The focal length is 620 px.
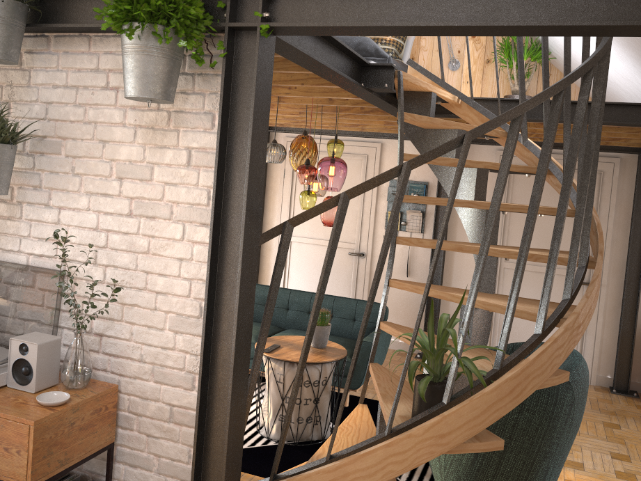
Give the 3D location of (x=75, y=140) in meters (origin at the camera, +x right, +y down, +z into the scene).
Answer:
(-1.00, -0.41, 2.52)

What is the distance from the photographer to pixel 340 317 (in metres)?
5.65

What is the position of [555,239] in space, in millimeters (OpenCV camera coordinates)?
(982, -6, 2575)

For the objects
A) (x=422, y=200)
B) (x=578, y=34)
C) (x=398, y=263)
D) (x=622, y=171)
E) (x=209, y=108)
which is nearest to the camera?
(x=578, y=34)

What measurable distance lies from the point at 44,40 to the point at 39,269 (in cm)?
95

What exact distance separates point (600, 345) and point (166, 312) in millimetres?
5208

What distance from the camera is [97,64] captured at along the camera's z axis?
246 centimetres

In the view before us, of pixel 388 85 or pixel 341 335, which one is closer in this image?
pixel 388 85

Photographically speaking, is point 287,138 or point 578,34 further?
point 287,138

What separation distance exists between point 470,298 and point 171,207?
1209 mm

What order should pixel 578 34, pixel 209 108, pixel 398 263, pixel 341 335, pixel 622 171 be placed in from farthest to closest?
pixel 398 263 → pixel 622 171 → pixel 341 335 → pixel 209 108 → pixel 578 34

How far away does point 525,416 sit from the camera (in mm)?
3301

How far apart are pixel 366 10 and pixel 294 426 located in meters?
3.07

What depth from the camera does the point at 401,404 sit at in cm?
276

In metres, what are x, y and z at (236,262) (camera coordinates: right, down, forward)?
(-0.30, 0.08, 2.25)

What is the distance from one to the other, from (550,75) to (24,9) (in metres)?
5.25

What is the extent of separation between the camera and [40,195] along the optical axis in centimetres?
260

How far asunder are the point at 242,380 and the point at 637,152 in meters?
5.09

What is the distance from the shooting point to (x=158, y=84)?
210 centimetres

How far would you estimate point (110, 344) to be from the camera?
8.27 ft

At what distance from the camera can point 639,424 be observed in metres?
5.29

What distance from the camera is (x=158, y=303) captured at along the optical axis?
2428 mm

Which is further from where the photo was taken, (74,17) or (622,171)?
(622,171)
